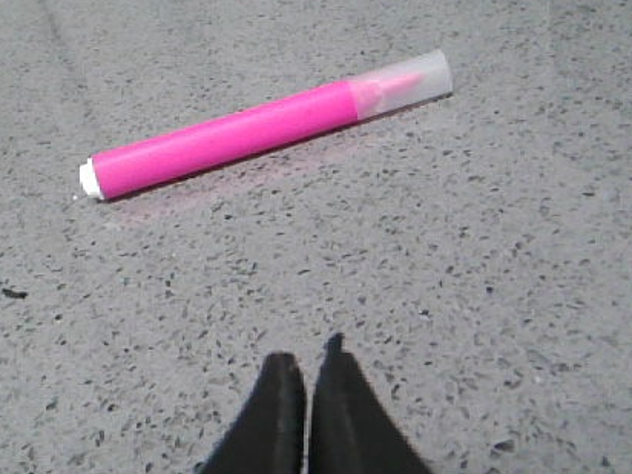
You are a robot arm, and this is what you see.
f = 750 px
The distance between the lens and the point at (255, 325) is 7.8 inches.
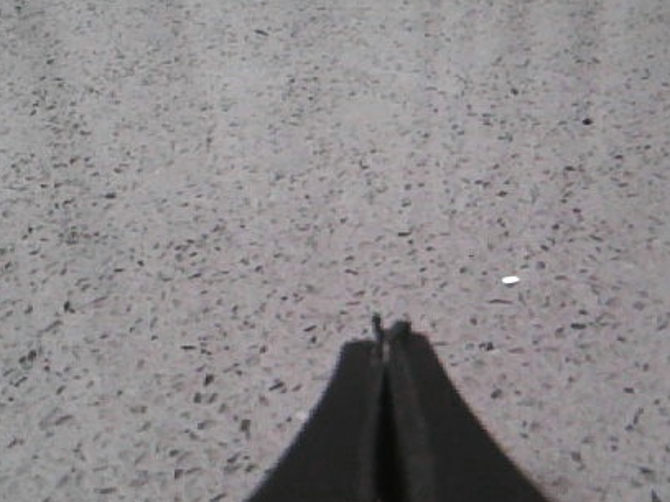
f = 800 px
The distance between the lens and the point at (170, 372) is 7.1 inches.
